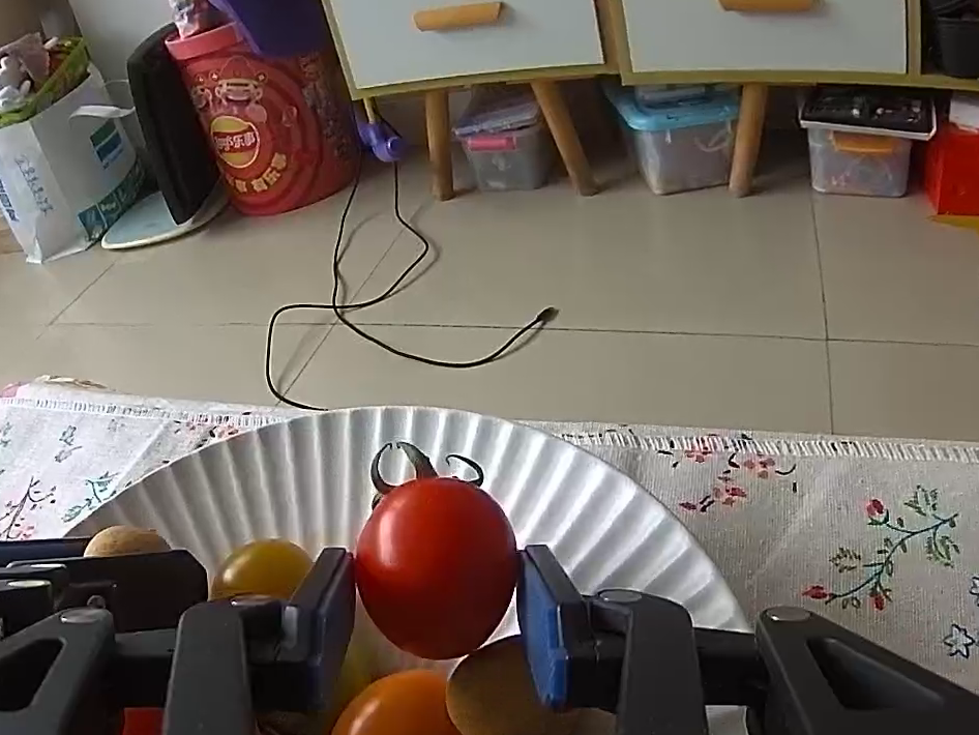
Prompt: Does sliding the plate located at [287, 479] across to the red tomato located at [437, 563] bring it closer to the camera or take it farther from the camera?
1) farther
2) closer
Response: 2)

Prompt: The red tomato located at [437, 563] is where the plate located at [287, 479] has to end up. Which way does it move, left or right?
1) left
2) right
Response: 2)

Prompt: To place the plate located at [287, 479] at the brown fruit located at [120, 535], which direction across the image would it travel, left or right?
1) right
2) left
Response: 2)

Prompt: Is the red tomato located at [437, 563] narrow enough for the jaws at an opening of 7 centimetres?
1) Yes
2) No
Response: 1)

